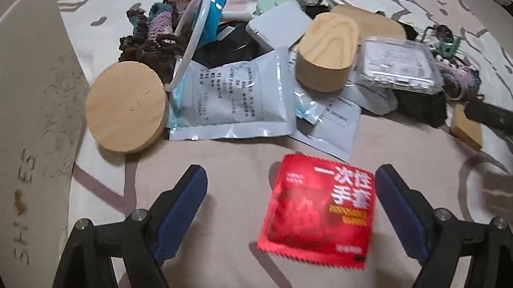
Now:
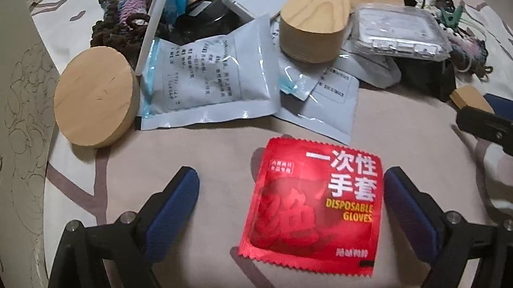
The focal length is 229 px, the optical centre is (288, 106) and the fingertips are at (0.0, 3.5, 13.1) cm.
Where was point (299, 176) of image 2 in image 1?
[308, 186]
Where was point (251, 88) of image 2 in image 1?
[271, 111]
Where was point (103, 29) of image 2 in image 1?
[134, 44]
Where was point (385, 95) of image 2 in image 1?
[382, 121]
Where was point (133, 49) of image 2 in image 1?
[164, 67]
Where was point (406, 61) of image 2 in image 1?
[403, 93]
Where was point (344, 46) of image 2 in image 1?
[350, 77]
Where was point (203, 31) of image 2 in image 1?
[228, 56]
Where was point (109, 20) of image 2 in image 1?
[140, 36]
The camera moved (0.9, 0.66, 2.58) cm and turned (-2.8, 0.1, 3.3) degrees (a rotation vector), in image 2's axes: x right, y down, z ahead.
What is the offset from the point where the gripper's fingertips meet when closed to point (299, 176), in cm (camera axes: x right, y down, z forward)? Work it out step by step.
In image 1: (308, 186)
Lens distortion: too large to triangulate
Estimated depth ≈ 10.4 cm
Right of the camera = (x - centre x) * depth / focal length = (299 - 288) * 10.4 / 229 = 0.5 cm
Down from the camera = (y - centre y) * depth / focal length = (176 - 106) * 10.4 / 229 = 3.2 cm
Offset = (right, down, depth) - fingertips = (0.5, 3.2, 10.4) - (0.0, 3.5, 13.1) = (0.5, -0.3, -2.7) cm
Between the fingers? maybe
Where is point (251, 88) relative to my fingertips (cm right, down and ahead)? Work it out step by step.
In image 1: (271, 111)
Lens distortion: small
Without the rotation = (271, 111) rotated by (2.8, -0.1, -3.3) degrees = (271, 101)
Parallax in x = 271 - 251 = 20 px
Pixels from centre = 271 - 288 = -17 px
Depth = (focal length * move right - pixels from centre * move ahead) / parallax = (229 * 0.9 - (-17) * 2.58) / 20 = (206.1 - (-43.86)) / 20 = 249.96 / 20 = 12.5 cm
Right of the camera = (x - centre x) * depth / focal length = (251 - 288) * 12.5 / 229 = -2.0 cm
Down from the camera = (y - centre y) * depth / focal length = (88 - 106) * 12.5 / 229 = -1.0 cm
Offset = (right, down, depth) - fingertips = (-2.0, -1.0, 12.5) - (0.0, 3.5, 13.1) = (-2.0, -4.5, -0.6) cm
Between the fingers? no
